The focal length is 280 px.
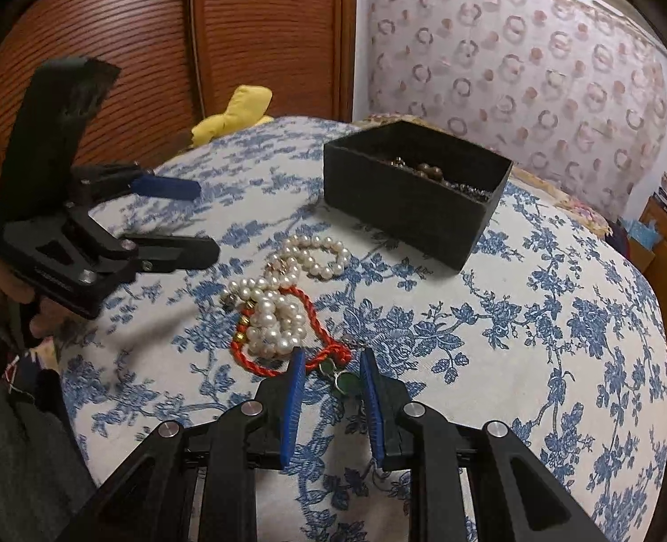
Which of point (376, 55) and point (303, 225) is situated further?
point (376, 55)

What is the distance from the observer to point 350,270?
0.596 ft

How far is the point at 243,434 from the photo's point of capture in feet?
0.209

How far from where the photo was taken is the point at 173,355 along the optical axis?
5.29 inches

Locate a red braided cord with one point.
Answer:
(320, 331)

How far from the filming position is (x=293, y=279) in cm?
16.8

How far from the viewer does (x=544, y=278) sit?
0.584 feet

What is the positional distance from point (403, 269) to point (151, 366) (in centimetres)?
17.2

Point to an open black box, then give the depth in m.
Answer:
(405, 202), 0.178 m

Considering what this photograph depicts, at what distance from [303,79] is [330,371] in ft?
4.020

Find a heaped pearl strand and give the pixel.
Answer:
(280, 309)

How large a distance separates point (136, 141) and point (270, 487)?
3.003 feet

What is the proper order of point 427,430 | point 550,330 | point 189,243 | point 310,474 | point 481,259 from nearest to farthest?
point 427,430 → point 310,474 → point 189,243 → point 550,330 → point 481,259

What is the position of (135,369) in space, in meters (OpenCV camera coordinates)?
(-0.119, 0.057, 0.125)

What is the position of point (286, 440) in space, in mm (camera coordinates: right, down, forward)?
(-13, 48, 67)

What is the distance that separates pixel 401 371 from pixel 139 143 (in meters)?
0.914

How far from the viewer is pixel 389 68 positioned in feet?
5.603

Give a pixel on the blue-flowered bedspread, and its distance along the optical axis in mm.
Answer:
(535, 344), 137 mm

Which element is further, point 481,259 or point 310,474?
point 481,259

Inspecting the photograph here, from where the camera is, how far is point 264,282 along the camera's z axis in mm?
156

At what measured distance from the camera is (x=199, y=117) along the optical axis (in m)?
0.746

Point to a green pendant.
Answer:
(351, 382)
